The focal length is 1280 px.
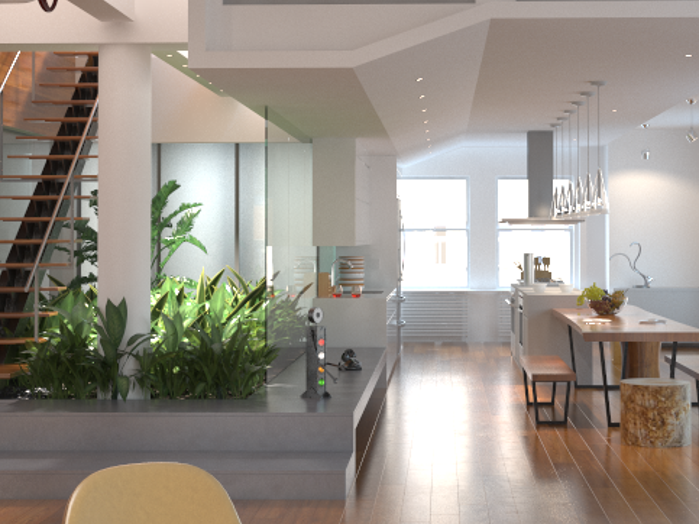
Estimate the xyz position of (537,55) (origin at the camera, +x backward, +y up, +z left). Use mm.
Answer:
(-8126, 1321, -1205)

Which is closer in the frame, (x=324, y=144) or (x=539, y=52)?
(x=539, y=52)

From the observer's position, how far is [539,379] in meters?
9.14

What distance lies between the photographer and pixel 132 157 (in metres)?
8.06

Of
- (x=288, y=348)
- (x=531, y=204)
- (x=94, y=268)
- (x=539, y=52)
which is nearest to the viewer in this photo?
(x=539, y=52)

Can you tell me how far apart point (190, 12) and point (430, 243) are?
401 inches

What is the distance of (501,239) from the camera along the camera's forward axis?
54.9ft

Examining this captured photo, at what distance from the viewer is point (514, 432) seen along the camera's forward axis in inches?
354

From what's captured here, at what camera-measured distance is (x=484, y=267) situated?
16.6 meters

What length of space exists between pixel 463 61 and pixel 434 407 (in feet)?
10.8

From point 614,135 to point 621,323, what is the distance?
5308 millimetres

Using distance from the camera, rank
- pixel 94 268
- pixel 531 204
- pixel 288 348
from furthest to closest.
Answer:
pixel 531 204 > pixel 94 268 > pixel 288 348

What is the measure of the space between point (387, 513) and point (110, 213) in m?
2.81

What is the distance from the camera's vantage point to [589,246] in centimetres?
1644

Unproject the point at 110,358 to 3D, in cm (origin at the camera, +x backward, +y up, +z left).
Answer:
(-794, -58, 145)

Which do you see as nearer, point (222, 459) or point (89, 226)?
point (222, 459)

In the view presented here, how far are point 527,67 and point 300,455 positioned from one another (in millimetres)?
3186

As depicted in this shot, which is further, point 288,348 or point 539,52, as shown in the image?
point 288,348

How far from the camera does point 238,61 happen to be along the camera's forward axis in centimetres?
683

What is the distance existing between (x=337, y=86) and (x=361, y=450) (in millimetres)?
2344

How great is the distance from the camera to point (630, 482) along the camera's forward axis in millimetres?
7104

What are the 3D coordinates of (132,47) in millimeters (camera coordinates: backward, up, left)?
(-8043, 1343, 1352)

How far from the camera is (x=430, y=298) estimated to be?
16.7m
